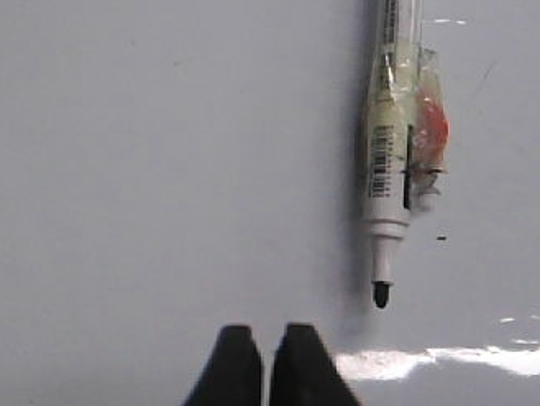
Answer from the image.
Measured from the camera, the whiteboard at (36, 120) is 0.29 m away.
The range from the camera to the white marker at (394, 120) is 0.26 m.
Point (260, 222) appears at a camera distance of 0.28 m.
In camera coordinates, point (99, 145) has a depth of 0.28 m.
The distance from the camera to point (89, 318) is 0.27 m.
The distance between the camera and point (169, 175) comes out to 0.28 m.
